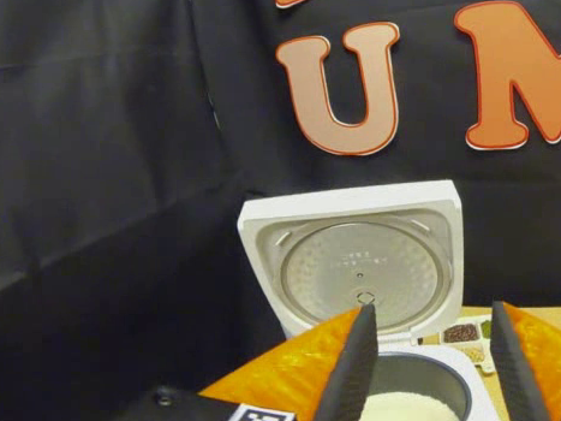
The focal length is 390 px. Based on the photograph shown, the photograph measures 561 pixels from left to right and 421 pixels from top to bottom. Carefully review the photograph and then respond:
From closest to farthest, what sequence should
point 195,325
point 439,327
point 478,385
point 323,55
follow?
point 478,385 < point 439,327 < point 323,55 < point 195,325

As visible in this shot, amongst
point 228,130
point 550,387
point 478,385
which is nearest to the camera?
point 550,387

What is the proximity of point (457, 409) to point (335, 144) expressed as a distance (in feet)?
2.197

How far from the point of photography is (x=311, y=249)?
0.439m

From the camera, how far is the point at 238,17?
0.941 meters

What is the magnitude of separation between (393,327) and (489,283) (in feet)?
1.242

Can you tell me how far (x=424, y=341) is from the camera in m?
0.692

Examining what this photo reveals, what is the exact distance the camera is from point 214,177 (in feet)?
3.372

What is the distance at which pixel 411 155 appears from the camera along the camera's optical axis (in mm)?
746

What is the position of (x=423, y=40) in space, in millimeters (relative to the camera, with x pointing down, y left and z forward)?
(-370, -256, 628)

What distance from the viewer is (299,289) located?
1.573 feet

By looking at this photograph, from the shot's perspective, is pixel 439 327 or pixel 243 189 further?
pixel 243 189

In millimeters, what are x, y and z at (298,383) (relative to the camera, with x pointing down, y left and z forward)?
(58, -1, 105)

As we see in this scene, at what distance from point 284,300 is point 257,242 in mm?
103

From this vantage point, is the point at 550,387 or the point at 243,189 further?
the point at 243,189

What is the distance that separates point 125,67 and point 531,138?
0.898 m

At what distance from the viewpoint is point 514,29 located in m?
0.499

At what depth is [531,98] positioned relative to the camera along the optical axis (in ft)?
1.739

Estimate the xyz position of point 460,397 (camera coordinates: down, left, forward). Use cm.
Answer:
(27.4, -19.1, 39.0)

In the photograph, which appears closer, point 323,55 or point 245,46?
point 323,55

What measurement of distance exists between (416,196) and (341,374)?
0.969ft

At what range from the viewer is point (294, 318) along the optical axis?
0.502m

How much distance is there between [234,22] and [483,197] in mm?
826
